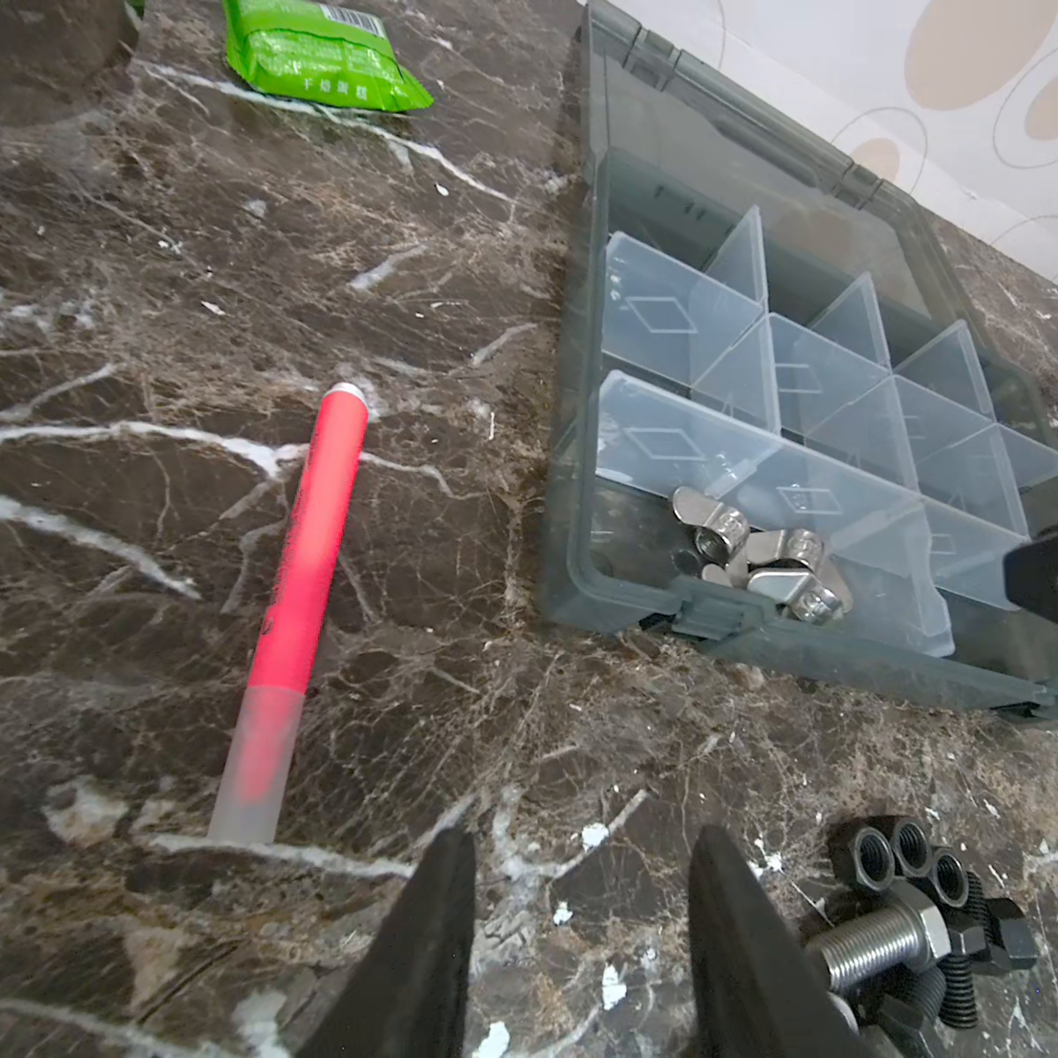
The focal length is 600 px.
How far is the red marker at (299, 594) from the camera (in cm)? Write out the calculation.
Physical size ~ 13.2 cm
Edge pixels: (238, 844), (351, 384)
Size in pixels = sqrt((351 - 238)**2 + (844 - 384)**2) = 474 px
Distance from the camera = focal length * physical size / size in pixels = 600 * 13.2 / 474 = 16.7 cm
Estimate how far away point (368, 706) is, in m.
0.182
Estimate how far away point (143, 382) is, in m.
0.190
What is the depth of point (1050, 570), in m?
0.178
